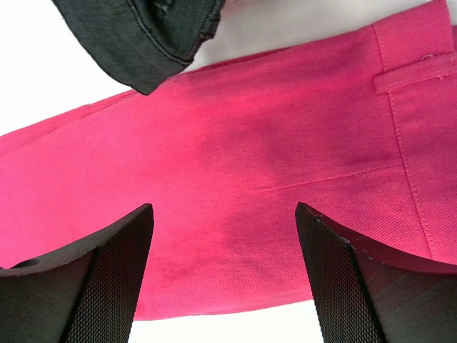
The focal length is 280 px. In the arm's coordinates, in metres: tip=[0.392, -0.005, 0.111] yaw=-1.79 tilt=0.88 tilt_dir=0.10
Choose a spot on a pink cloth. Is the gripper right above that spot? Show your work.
Pink cloth: pixel (338, 124)
Spot straight below the gripper: (261, 192)
Error right in the image ~ 0.058 m
Error up in the image ~ 0.052 m
Image right, in the arm's axes = (cos(yaw), sin(yaw)) = (cos(-1.79), sin(-1.79)) = (-0.217, -0.976)
Image up, in the arm's axes = (-sin(yaw), cos(yaw)) = (0.976, -0.217)
Move = error right * image right + error up * image up = 0.058 * (-0.217, -0.976) + 0.052 * (0.976, -0.217) = (0.038, -0.068) m
Goal = tip + move = (0.392, -0.005) + (0.038, -0.068) = (0.430, -0.073) m
Distance to move = sqrt(0.038**2 + (-0.068)**2) = 0.078 m
Lined up (within 0.02 m)? 0.078 >= 0.02, so no
